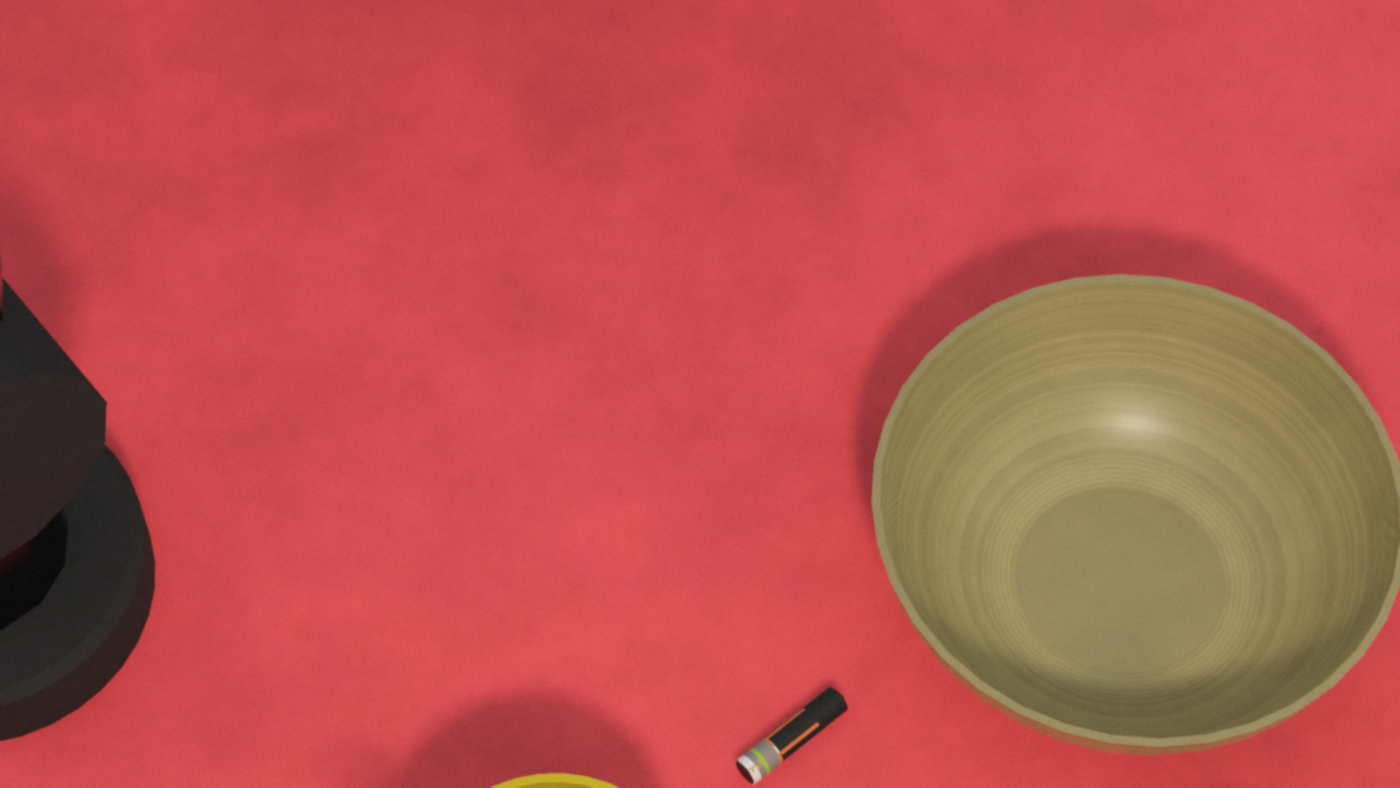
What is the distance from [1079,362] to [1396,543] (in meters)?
0.14

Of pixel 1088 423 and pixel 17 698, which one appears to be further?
pixel 1088 423

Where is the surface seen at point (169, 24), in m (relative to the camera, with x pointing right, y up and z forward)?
(-0.213, 0.148, 1.296)

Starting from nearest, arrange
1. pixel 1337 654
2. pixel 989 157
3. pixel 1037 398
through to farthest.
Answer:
1. pixel 1337 654
2. pixel 1037 398
3. pixel 989 157

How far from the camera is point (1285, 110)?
1.27 metres

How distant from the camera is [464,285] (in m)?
1.23

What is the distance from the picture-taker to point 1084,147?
1.27 m

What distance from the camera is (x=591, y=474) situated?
1.19 m

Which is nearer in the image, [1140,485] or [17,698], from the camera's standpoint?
[17,698]

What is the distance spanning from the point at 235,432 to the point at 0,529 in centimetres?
17.0

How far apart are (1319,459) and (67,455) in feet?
1.45

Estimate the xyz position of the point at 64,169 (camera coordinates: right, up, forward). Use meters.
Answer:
(-0.248, 0.088, 1.260)

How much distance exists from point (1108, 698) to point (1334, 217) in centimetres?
23.1

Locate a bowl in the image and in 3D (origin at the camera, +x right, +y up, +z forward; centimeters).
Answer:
(1138, 513), at (16.0, -4.4, 117.9)

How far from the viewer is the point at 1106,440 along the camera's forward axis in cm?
118.8

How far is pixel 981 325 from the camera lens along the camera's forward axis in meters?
1.15

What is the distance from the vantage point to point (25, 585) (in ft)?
3.64

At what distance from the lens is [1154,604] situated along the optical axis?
3.807ft
